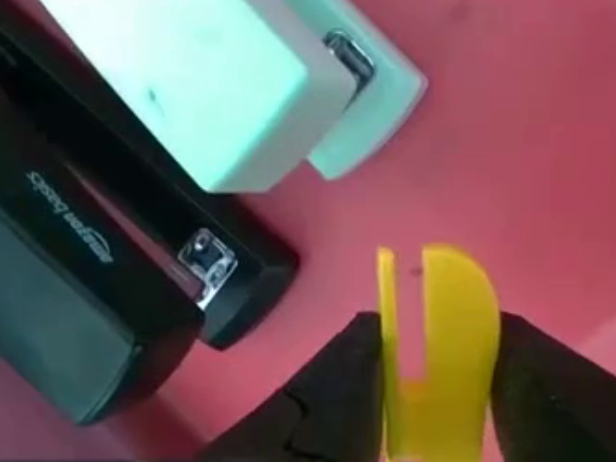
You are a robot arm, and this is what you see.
Prompt: How much distance separates the camera from pixel column 210, row 427? I need it in metres. Just the number.
Response: 0.193

Prompt: what is distance of pixel column 305, row 346 to the camera
I need it in metres. Just the number.
Response: 0.170

Prompt: distance camera pixel column 114, row 141
I need it in metres. Just the number.
Response: 0.153

Prompt: Pixel column 138, row 390 or pixel column 390, row 179: which one is nearer the camera?
Response: pixel column 138, row 390

Prompt: Depth to pixel column 390, row 6, please. I need it in metres. Just the number.
Response: 0.131

Prompt: Along the viewing direction, how far away is pixel column 179, row 234? I need it in metres. Just the number.
Response: 0.154

Prompt: Could you work out the distance between pixel column 138, row 390 and pixel column 390, row 6? I need it in metres. Just the number.
Response: 0.096

